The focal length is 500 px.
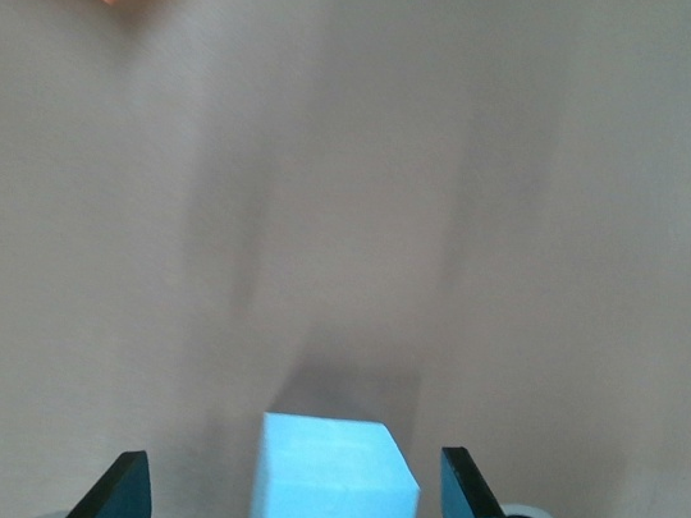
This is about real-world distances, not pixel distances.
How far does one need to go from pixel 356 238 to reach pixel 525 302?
0.094 metres

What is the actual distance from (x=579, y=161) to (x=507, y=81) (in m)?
0.054

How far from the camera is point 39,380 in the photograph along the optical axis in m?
0.213

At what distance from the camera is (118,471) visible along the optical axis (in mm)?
129

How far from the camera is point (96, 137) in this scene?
0.683 ft

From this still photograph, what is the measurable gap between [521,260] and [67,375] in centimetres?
22.2

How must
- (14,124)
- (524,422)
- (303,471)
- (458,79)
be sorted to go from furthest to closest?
1. (524,422)
2. (458,79)
3. (14,124)
4. (303,471)

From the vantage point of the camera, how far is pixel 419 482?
25.5 centimetres

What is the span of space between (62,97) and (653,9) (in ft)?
0.904

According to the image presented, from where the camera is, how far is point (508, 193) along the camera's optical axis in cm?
24.5

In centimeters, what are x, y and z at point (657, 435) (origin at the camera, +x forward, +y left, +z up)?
(27.8, -17.5, -9.9)

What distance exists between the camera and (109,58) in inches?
8.09

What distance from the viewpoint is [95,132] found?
208 mm

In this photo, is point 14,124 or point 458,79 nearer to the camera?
point 14,124

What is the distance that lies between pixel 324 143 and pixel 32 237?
0.133 meters

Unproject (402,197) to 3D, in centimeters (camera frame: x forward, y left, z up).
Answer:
(23.5, -2.7, 2.9)

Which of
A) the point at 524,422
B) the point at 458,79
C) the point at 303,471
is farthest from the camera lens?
the point at 524,422

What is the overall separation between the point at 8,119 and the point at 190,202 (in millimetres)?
80

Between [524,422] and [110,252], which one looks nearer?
[110,252]

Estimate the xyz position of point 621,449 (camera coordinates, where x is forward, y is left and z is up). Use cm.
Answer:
(27.5, -15.4, -10.6)

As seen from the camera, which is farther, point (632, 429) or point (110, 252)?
point (632, 429)

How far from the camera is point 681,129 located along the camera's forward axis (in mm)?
258

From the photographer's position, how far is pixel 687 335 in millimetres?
274
